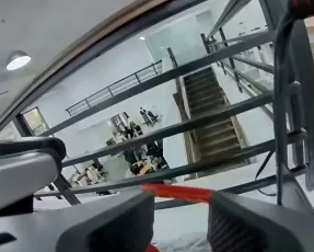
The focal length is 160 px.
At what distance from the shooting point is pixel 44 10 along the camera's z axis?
367.8cm

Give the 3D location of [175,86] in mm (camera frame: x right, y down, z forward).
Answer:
(602, -1320, 5306)

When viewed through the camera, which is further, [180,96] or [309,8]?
[180,96]

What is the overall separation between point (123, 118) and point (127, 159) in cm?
208.8

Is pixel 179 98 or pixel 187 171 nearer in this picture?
pixel 187 171

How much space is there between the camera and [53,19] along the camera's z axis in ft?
13.93

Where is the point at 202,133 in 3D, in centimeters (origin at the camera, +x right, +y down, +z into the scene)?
(134.8, 22.6, 484.7)

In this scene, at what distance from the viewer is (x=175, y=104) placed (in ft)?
15.34

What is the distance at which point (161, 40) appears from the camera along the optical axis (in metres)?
6.87

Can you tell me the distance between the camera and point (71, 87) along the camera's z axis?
7.54 meters

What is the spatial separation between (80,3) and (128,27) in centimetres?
558.2

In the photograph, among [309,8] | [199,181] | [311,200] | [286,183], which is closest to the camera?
[309,8]

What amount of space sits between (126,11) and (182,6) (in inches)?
6.42

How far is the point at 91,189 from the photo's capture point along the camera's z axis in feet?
2.74

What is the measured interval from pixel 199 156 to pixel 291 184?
4.42m

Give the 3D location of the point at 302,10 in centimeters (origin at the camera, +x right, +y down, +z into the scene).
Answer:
(18.2, -14.7, 13.2)

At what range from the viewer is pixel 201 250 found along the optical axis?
0.55 m

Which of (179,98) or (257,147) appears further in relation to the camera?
(179,98)

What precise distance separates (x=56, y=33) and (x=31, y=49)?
3.665ft

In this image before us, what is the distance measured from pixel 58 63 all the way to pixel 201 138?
180.31 inches

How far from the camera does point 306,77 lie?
14.41 inches

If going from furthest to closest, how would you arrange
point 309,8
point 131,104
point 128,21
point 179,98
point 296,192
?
point 131,104 → point 179,98 → point 128,21 → point 296,192 → point 309,8

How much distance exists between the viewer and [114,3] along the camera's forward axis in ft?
16.13
